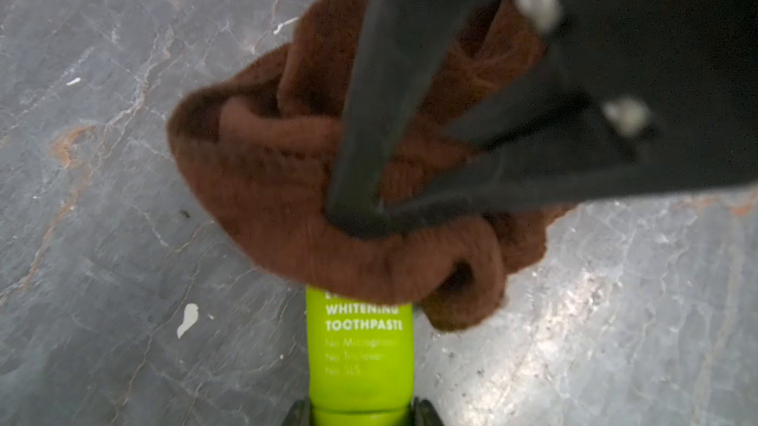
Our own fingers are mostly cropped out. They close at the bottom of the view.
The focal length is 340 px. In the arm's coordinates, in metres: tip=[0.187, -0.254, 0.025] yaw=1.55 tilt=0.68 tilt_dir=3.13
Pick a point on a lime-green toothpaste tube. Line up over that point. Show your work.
Lime-green toothpaste tube: at (359, 352)
Where the gripper would land: (360, 414)
Error right in the picture ≈ 0.000 m
Error up in the picture ≈ 0.017 m
Picture right, in the arm's axes = (cos(yaw), sin(yaw)) = (cos(1.55), sin(1.55)) = (0.021, 1.000)
Picture up, in the arm's axes = (-sin(yaw), cos(yaw)) = (-1.000, 0.021)
Move = error right · picture right + error up · picture up = 0.000 · (0.021, 1.000) + 0.017 · (-1.000, 0.021) = (-0.017, 0.000) m
Target = tip + move = (0.187, -0.254) + (-0.017, 0.000) = (0.170, -0.254) m
Length of the move = √((-0.017)² + 0.000²) = 0.017 m
Lined up to begin with (within 0.02 m)? 0.017 < 0.02, so yes
